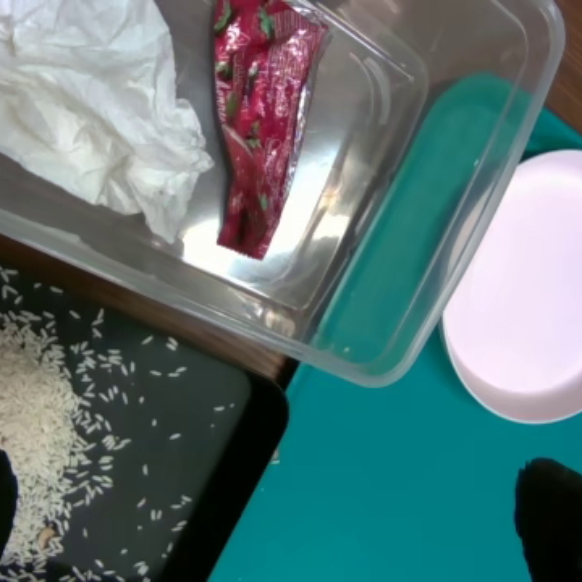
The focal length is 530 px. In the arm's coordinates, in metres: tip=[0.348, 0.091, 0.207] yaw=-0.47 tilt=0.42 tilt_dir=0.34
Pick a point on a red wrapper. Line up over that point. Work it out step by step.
Red wrapper: at (269, 37)
Spot straight below the gripper: (155, 298)
Error right in the picture ~ 0.055 m
Error up in the picture ~ 0.132 m
Picture right, in the arm's axes = (cos(yaw), sin(yaw)) = (cos(-0.47), sin(-0.47)) = (0.892, -0.453)
Picture up, in the arm's axes = (-sin(yaw), cos(yaw)) = (0.453, 0.892)
Move = error right * picture right + error up * picture up = 0.055 * (0.892, -0.453) + 0.132 * (0.453, 0.892) = (0.109, 0.093) m
Target = tip + move = (0.348, 0.091) + (0.109, 0.093) = (0.457, 0.184) m
Distance to move = sqrt(0.109**2 + 0.093**2) = 0.143 m
Lined up to begin with (within 0.02 m)? 0.143 >= 0.02, so no
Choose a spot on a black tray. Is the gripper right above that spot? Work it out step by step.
Black tray: at (210, 463)
Spot straight below the gripper: (155, 298)
Error right in the picture ~ 0.032 m
Error up in the picture ~ -0.106 m
Picture right, in the arm's axes = (cos(yaw), sin(yaw)) = (cos(-0.47), sin(-0.47)) = (0.892, -0.453)
Picture up, in the arm's axes = (-sin(yaw), cos(yaw)) = (0.453, 0.892)
Move = error right * picture right + error up * picture up = 0.032 * (0.892, -0.453) + (-0.106) * (0.453, 0.892) = (-0.019, -0.109) m
Target = tip + move = (0.348, 0.091) + (-0.019, -0.109) = (0.329, -0.018) m
Distance to move = sqrt((-0.019)**2 + (-0.109)**2) = 0.111 m
Lined up (within 0.02 m)? 0.111 >= 0.02, so no
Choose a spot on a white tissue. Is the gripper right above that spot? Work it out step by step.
White tissue: at (49, 71)
Spot straight below the gripper: (155, 298)
Error right in the picture ~ -0.046 m
Error up in the picture ~ 0.109 m
Picture right, in the arm's axes = (cos(yaw), sin(yaw)) = (cos(-0.47), sin(-0.47)) = (0.892, -0.453)
Picture up, in the arm's axes = (-sin(yaw), cos(yaw)) = (0.453, 0.892)
Move = error right * picture right + error up * picture up = -0.046 * (0.892, -0.453) + 0.109 * (0.453, 0.892) = (0.008, 0.118) m
Target = tip + move = (0.348, 0.091) + (0.008, 0.118) = (0.356, 0.209) m
Distance to move = sqrt(0.008**2 + 0.118**2) = 0.118 m
Lined up (within 0.02 m)? 0.118 >= 0.02, so no
